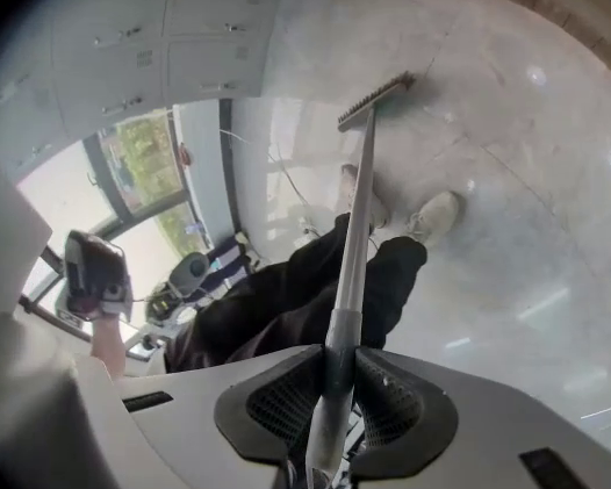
depth of the spot at (454, 325) 510 mm.
Tell me the distance from the camera to the spot at (380, 148). It's roughly 530 mm from the lens.
how far away is the spot at (428, 170) from the camera in this shot Approximately 438 mm.
Of the spot at (222, 151) and the spot at (467, 131), is the latter farther from the camera? No.
the spot at (393, 169) or the spot at (350, 180) nearer to camera The spot at (393, 169) is closer.
Compute the norm of the vector from the spot at (454, 325) to the spot at (393, 169). Looks like 664 mm.
How far apart are the spot at (380, 148) and the spot at (222, 151) in real space, point to point? It comes to 1316 mm.
